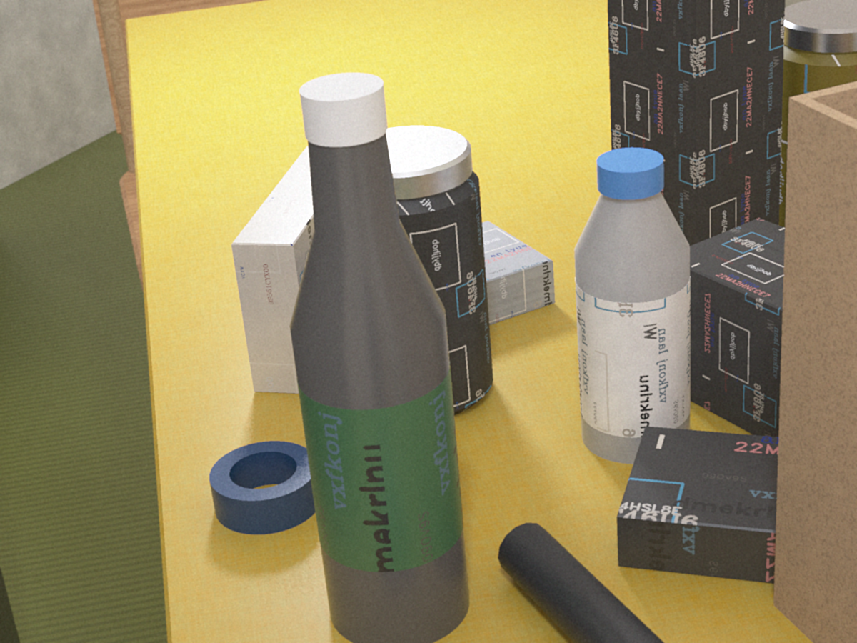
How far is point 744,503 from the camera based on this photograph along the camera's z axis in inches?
25.27

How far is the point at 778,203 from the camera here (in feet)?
2.91

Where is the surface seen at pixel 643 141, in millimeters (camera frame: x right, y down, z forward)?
(123, -103, 866)

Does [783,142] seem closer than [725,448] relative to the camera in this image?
No

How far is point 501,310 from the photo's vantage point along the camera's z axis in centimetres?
86.2

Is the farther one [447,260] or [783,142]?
[783,142]

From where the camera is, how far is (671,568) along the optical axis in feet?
2.12

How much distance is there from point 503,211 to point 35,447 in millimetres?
1584

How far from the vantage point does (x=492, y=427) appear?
76.5 centimetres

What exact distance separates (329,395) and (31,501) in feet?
5.94

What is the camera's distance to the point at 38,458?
7.810 ft

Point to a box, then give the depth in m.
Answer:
(701, 505), 0.643 m

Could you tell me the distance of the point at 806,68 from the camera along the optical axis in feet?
2.81

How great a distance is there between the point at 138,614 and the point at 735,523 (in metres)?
1.50

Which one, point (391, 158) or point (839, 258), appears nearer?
point (839, 258)

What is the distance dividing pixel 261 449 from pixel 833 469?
0.941 feet

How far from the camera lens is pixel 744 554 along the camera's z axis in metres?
0.63

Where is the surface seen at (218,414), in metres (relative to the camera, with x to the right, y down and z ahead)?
(-0.111, 0.049, 0.798)
